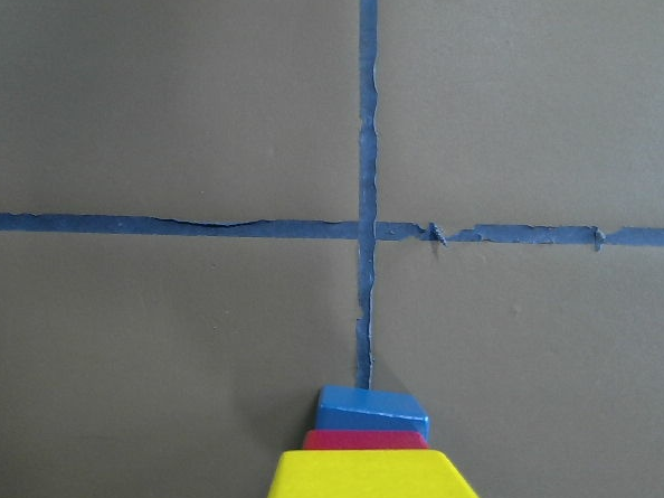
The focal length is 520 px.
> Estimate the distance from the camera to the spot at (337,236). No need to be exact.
29 centimeters
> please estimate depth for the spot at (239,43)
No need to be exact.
29 centimeters
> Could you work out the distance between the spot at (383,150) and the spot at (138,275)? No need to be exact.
15 centimeters
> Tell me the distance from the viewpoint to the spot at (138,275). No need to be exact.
28 centimeters
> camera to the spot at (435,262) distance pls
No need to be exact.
29 centimeters
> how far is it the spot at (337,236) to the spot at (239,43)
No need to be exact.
12 centimeters
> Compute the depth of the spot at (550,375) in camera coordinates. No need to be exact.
28 centimeters
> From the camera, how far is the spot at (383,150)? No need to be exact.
29 centimeters
